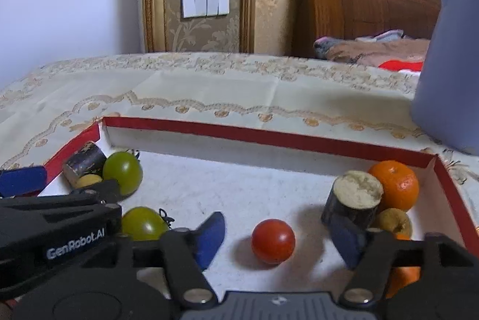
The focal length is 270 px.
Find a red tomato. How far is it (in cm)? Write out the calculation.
Position in the image: (273, 241)
Edge pixels: (253, 253), (292, 230)
Size in pixels = sqrt((292 - 253)**2 + (253 - 230)**2) = 45 px
Physical size ~ 2.6 cm
Distance from the camera = focal length * physical size / size in pixels = 270 * 2.6 / 45 = 15.6 cm
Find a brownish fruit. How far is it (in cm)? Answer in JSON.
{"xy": [392, 221], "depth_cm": 15.7}
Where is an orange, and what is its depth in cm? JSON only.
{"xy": [394, 185], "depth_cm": 17.6}
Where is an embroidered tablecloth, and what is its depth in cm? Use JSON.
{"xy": [212, 90], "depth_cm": 38.0}
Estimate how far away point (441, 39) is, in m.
0.281
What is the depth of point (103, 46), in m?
0.743
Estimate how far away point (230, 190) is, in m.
0.209
